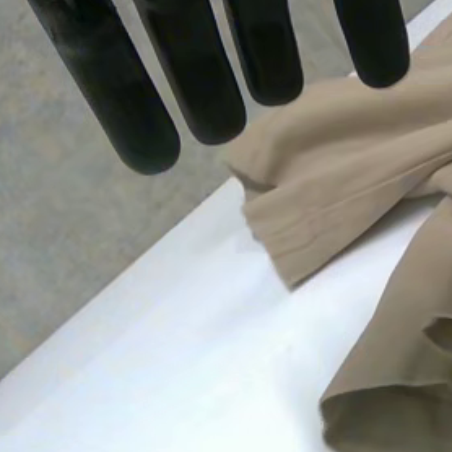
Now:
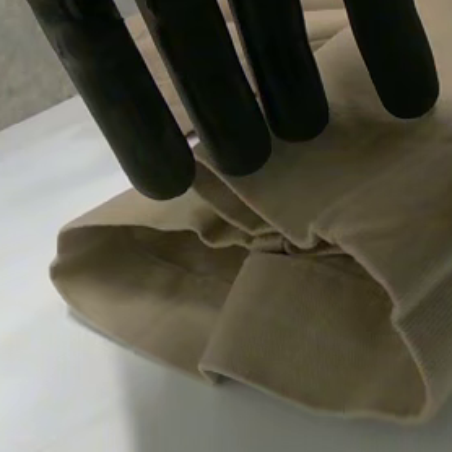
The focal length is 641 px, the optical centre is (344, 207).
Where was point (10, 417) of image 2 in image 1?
out of view
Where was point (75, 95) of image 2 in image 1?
[212, 193]
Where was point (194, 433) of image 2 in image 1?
out of view
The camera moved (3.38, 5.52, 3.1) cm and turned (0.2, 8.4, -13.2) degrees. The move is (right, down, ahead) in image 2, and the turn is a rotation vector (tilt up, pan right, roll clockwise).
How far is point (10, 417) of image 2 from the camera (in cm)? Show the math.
Match in image 1: out of view, so can't triangulate
Estimated depth ≈ 18.3 cm
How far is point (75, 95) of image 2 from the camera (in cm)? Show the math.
Match in image 1: (212, 193)
Lens distortion: small
Corrected for the turn = (212, 193) rotated by (-0.2, -8.4, 13.2) degrees = (118, 153)
Shift in y = 153 − 95 = 58 px
Pixels from centre = 153 − 207 = -54 px
Depth = (focal length × move down − pixels from centre × move ahead) / shift = (641 × 5.52 − (-54) × 3.1) / 58 = (3538.32 − (-167.4)) / 58 = 3705.72 / 58 = 63.9 cm
